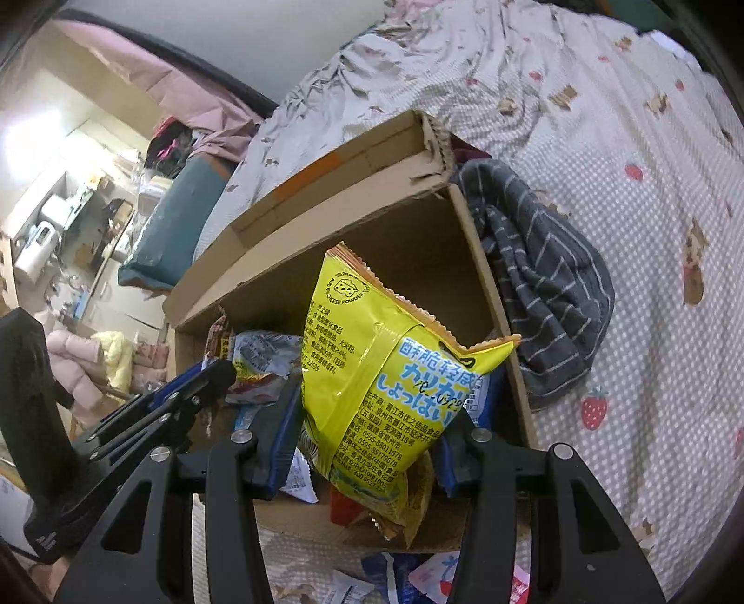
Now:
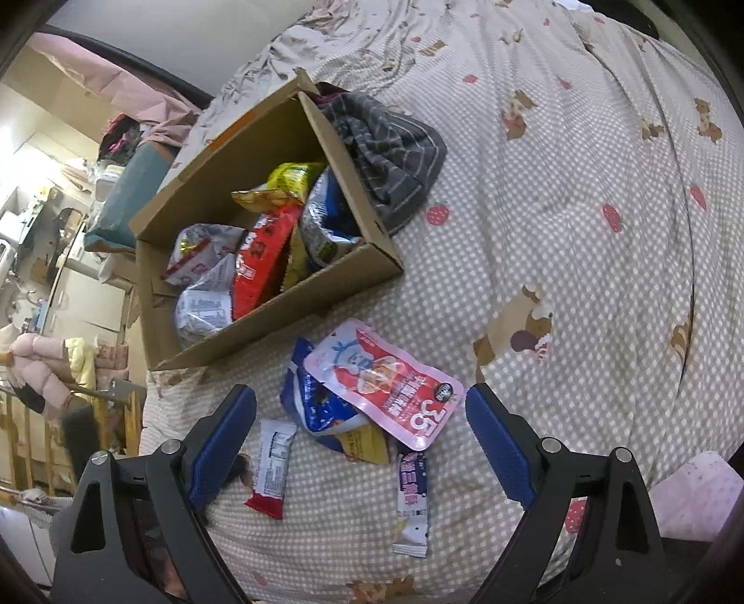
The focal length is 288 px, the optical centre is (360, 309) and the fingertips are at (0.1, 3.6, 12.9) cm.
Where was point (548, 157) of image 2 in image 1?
[714, 343]
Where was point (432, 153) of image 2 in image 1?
[605, 311]
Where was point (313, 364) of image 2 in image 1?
[418, 577]
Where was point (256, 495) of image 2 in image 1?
out of view
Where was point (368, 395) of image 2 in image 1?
out of view
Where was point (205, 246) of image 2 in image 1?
[271, 380]
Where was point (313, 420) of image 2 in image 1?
out of view
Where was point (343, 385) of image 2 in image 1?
[445, 595]
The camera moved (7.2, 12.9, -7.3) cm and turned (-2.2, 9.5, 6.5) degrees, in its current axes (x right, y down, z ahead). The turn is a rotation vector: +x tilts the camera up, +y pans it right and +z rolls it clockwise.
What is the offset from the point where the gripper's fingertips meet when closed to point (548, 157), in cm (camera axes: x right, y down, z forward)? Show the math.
Same point in image 1: (714, 343)
Lens distortion: too large to triangulate
Estimated depth ≈ 19.0 cm
Right of the camera ≈ 16.9 cm
Down from the camera ≈ -13.6 cm
From the fingertips = (right, down, depth) − fingertips = (16.9, -13.6, 19.0) − (0.1, 3.6, 12.9) = (16.8, -17.2, 6.1) cm
Is that point where the fingertips would close? no
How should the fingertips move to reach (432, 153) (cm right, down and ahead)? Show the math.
Same point in image 1: (605, 311)
Lens distortion: too large to triangulate
Estimated depth ≈ 24.3 cm
Right of the camera ≈ 7.0 cm
Down from the camera ≈ -15.2 cm
From the fingertips = (right, down, depth) − fingertips = (7.0, -15.2, 24.3) − (0.1, 3.6, 12.9) = (6.9, -18.8, 11.4) cm
Is that point where the fingertips would close? no
